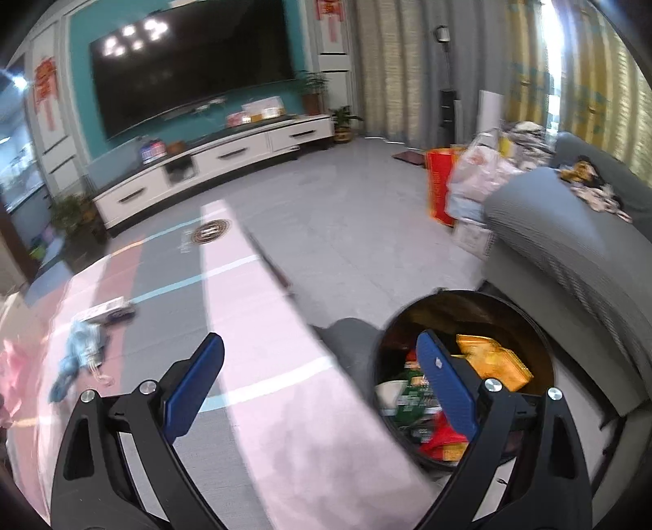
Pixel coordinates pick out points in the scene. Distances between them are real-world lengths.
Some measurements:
- Point [182, 440] is how far from point [134, 212]? Reply in plain English.
- The distance from point [134, 212] to point [182, 440] is 190.4 cm.
- How much extra depth does point [134, 212] have over point [270, 305]? Reply in plain English.
- The depth of point [134, 212] exceeds that of point [270, 305] by 115.9 cm.
- Work out how far point [210, 211] is from the camera's viewpoint. Reply in plain English.
- The range from the camera to point [210, 211] is 52.2 cm.
- How much distance lies between point [393, 135] and point [356, 429], point to point? Reply in plain English.
- A straight line from point [393, 135] to point [356, 429] would be 255.9 cm long.
- Tell me: point [247, 276] or point [356, 429], which is nearer the camera? Reply in plain English.
- Of point [247, 276] and point [356, 429], the camera is closer to point [356, 429].
- which one closer to camera, point [182, 440] or point [393, 135]? Reply in plain English.
- In the depth comparison of point [182, 440] and point [393, 135], the closer one is point [182, 440].
